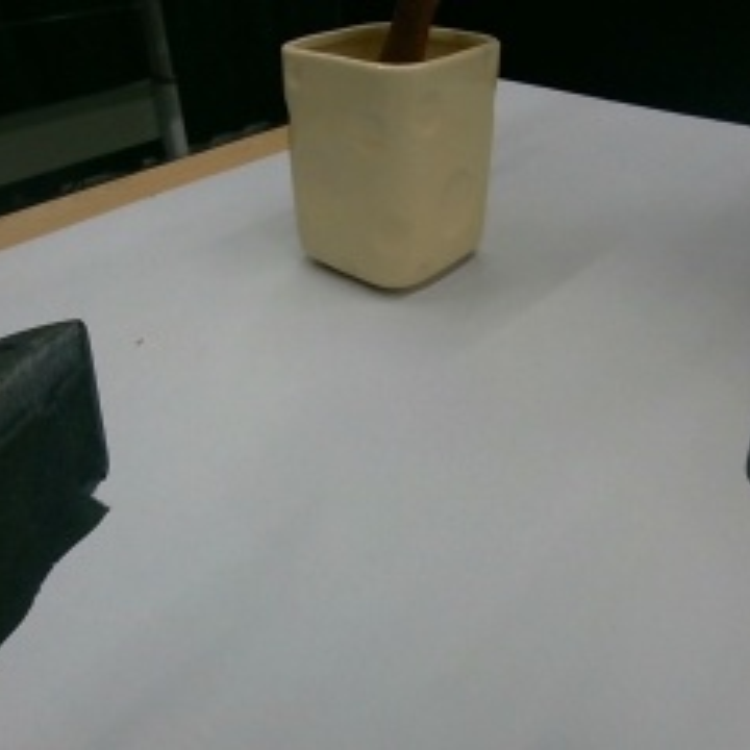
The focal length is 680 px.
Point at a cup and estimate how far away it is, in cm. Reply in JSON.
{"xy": [389, 120], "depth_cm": 29.0}
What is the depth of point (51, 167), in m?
1.639
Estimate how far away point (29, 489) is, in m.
0.073
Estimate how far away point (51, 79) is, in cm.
180.8
